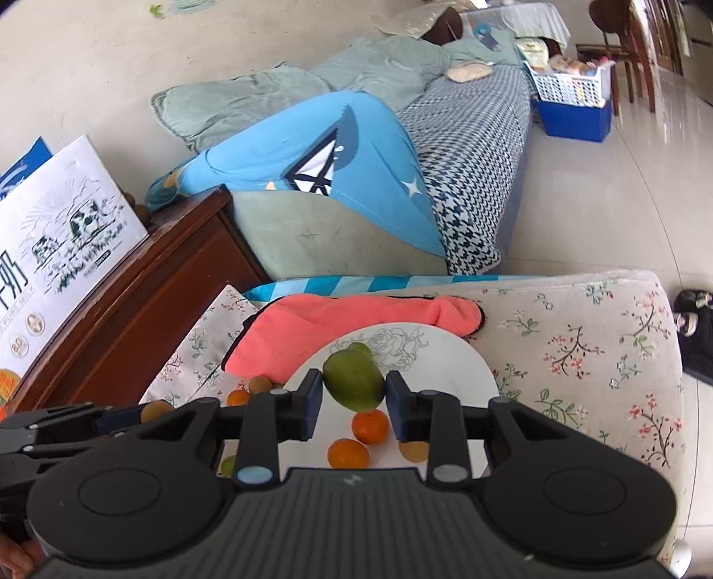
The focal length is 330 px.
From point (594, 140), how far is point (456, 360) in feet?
5.210

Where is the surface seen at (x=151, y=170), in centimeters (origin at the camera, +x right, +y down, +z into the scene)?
(-51.6, -33.3, 69.5)

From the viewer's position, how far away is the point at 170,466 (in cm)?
5.3

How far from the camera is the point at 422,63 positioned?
4.267 feet

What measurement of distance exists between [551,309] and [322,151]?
296 mm

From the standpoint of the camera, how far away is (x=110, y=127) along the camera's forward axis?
1.916 ft

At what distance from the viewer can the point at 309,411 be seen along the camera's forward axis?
3.94 inches

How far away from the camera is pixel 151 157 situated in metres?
0.689

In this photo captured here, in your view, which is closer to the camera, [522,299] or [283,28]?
[522,299]

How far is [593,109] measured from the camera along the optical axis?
1010mm

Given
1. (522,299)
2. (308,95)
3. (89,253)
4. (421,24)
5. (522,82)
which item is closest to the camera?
(522,299)

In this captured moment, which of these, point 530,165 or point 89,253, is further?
point 530,165

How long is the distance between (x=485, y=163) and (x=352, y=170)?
1.351 ft

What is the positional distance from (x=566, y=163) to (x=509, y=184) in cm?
63.0

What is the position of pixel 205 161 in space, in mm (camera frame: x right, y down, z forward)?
(-235, -222, 466)

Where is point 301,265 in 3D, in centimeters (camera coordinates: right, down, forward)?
(-7.9, -5.4, 52.2)

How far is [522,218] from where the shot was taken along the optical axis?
0.946 metres

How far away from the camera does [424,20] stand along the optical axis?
4.294 feet

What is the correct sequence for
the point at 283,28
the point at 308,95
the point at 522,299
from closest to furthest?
the point at 522,299 → the point at 308,95 → the point at 283,28

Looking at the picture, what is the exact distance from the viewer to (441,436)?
0.071 metres

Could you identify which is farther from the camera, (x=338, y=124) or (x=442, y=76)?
(x=442, y=76)

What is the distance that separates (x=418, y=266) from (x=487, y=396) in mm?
216

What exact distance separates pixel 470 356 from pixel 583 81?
1.508 m
